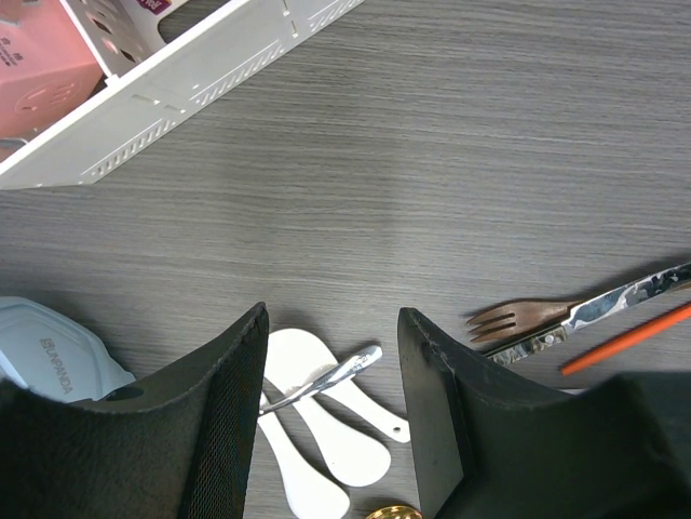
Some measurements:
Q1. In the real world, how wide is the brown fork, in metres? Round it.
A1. 0.02

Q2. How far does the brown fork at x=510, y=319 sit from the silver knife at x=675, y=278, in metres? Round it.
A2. 0.11

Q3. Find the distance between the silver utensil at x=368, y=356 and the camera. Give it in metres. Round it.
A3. 0.29

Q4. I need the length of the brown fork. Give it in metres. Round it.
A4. 0.07

